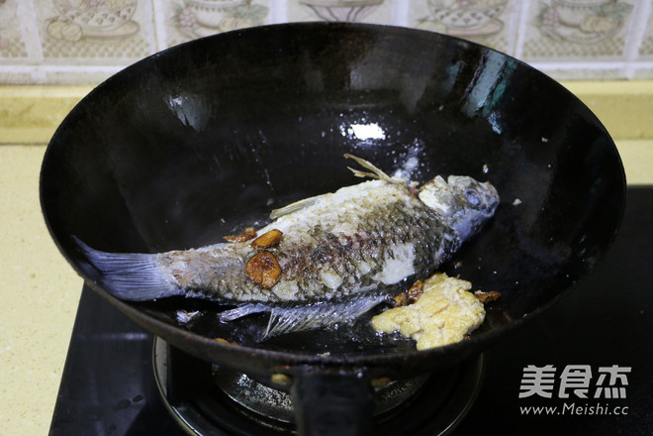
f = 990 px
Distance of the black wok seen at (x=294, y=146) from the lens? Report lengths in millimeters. 703 millimeters
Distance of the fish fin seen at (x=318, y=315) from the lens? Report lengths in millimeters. 599 millimeters
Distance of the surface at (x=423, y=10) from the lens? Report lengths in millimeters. 815 millimeters
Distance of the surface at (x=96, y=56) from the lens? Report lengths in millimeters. 820 millimeters
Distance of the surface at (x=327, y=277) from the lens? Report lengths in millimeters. 595 millimeters
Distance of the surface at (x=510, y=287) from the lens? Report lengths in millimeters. 618 millimeters
